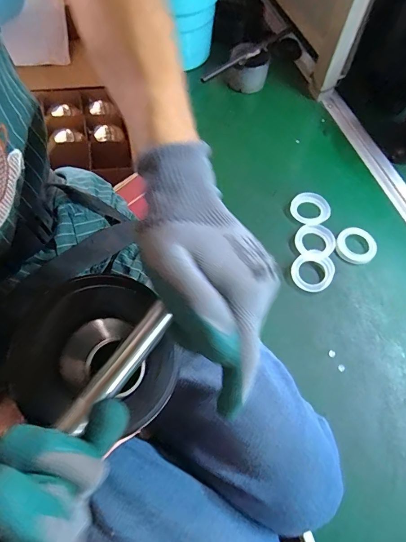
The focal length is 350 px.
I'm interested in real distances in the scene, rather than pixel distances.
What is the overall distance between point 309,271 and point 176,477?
0.326m

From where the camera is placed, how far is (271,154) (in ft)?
2.154

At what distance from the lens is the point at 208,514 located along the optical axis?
0.276m

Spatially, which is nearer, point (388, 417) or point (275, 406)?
point (275, 406)

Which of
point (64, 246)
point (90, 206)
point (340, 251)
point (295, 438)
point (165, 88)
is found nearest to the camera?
point (165, 88)

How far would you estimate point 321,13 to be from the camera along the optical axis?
0.660m

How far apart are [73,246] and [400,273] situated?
46.3cm

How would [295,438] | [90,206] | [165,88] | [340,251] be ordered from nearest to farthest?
[165,88], [295,438], [90,206], [340,251]

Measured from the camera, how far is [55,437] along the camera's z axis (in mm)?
181

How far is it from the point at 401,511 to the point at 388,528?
2.4cm

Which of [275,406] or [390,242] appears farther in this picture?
[390,242]

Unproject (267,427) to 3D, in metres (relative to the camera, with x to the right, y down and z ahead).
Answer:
(0.053, 0.128, 0.285)

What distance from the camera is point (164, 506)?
273 millimetres

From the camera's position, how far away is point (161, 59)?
0.238 m

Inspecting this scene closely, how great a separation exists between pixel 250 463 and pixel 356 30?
741mm

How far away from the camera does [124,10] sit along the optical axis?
0.775 ft

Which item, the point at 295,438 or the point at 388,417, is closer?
the point at 295,438

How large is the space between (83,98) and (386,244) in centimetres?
91.6

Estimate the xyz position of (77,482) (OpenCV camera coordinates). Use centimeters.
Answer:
(-6.5, 10.9, 18.0)

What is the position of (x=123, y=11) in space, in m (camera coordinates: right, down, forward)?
(-0.054, -0.176, 0.237)

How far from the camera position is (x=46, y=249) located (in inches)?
14.12

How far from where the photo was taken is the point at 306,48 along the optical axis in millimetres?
727

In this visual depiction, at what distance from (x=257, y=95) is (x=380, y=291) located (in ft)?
1.464
